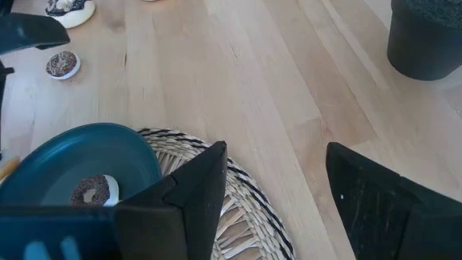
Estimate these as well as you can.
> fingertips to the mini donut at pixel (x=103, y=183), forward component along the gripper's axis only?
About 13.5 cm along the axis.
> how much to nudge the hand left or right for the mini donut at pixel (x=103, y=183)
Estimate: 17.2 cm to the left.
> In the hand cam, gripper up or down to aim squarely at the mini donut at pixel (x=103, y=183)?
Head down to aim at the mini donut at pixel (x=103, y=183).
